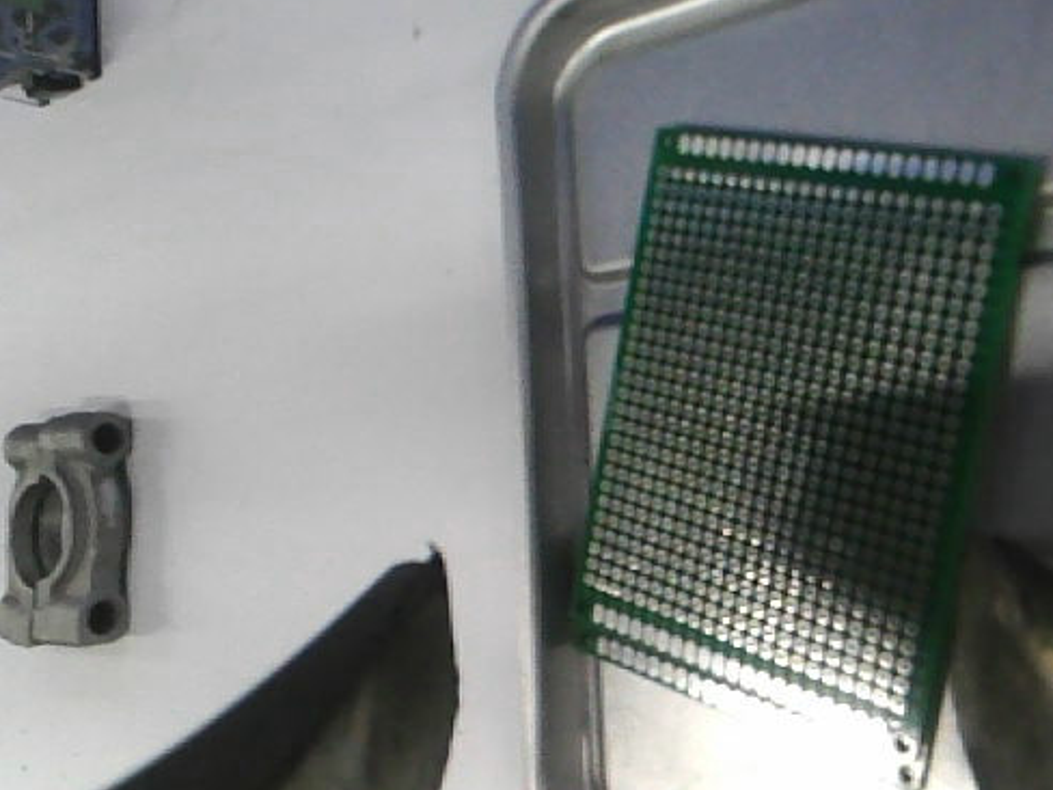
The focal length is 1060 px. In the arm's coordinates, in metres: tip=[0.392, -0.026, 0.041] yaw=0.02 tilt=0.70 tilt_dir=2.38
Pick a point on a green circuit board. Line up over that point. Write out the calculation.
Green circuit board: at (821, 303)
Going straight down, the gripper lands at: (848, 589)
Gap right in the image ≈ -0.002 m
Gap up in the image ≈ 0.041 m
Image right, in the arm's axes = (cos(yaw), sin(yaw)) = (cos(0.02), sin(0.02)) = (1.000, 0.020)
Image up, in the arm's axes = (-sin(yaw), cos(yaw)) = (-0.020, 1.000)
Move = gap right × image right + gap up × image up = -0.002 × (1.000, 0.020) + 0.041 × (-0.020, 1.000) = (-0.003, 0.041) m
New position = tip + move = (0.392, -0.026) + (-0.003, 0.041) = (0.389, 0.015) m
Distance to move = √((-0.003)² + 0.041²) = 0.041 m
Already lined up (within 0.02 m)? 0.041 ≥ 0.02, so no
